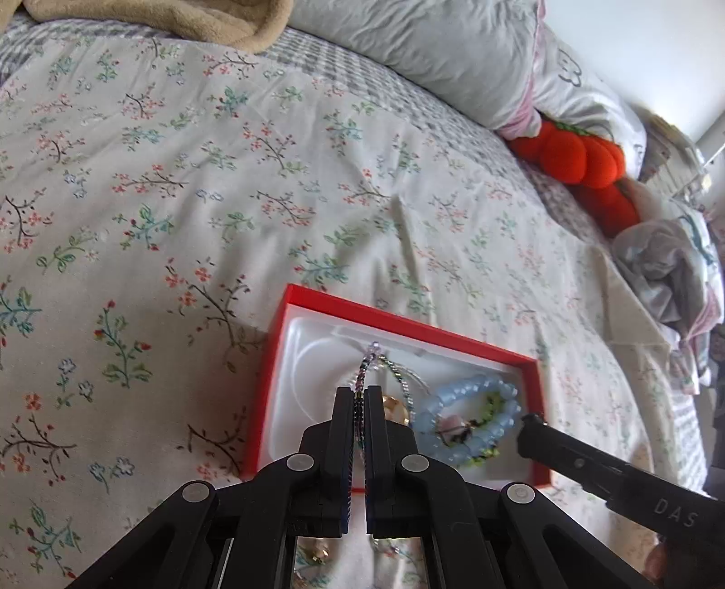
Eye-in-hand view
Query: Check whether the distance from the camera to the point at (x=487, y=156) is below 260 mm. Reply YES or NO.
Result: NO
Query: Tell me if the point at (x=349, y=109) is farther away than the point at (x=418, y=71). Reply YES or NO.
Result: NO
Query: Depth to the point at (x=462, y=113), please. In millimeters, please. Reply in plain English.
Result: Somewhere near 616 mm.
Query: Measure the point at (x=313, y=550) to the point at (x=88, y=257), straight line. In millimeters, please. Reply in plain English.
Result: About 218 mm, straight-line.
